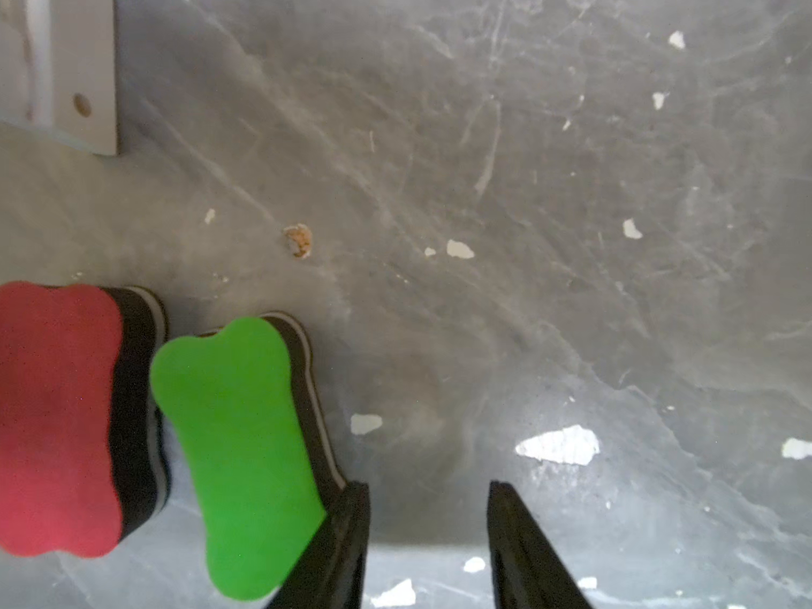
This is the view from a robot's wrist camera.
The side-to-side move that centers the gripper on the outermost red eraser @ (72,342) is 10 cm left.
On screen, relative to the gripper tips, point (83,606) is lower.
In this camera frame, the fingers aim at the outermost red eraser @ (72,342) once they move up.
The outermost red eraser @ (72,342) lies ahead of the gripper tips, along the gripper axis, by 2 cm.
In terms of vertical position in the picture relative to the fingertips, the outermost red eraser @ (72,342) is further up.
